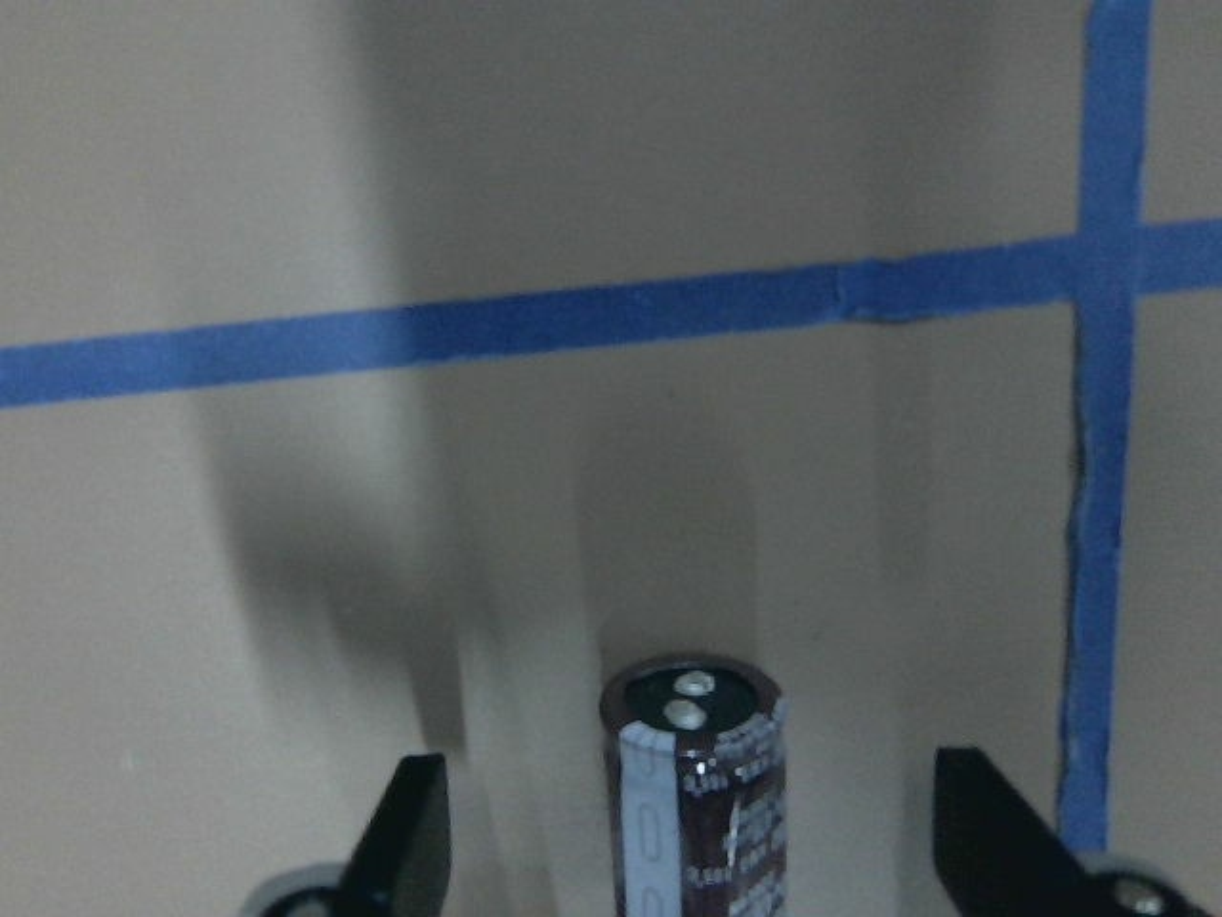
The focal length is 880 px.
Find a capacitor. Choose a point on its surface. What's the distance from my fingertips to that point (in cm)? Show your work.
Where the fingertips would meet: pixel (684, 779), depth ≈ 16.0 cm
Capacitor: pixel (694, 721), depth ≈ 13.9 cm
Forward = object depth - fingertip depth = 13.9 - 16.0 = -2.1 cm
Right of the fingertips ≈ 0.0 cm
Down from the fingertips ≈ -1.7 cm
Distance = √(forward² + right² + down²) = √((-2.1)² + 0.0² + (-1.7)²) = 2.7 cm
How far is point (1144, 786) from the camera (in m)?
0.170
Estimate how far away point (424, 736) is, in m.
0.166
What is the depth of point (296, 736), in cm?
16.6
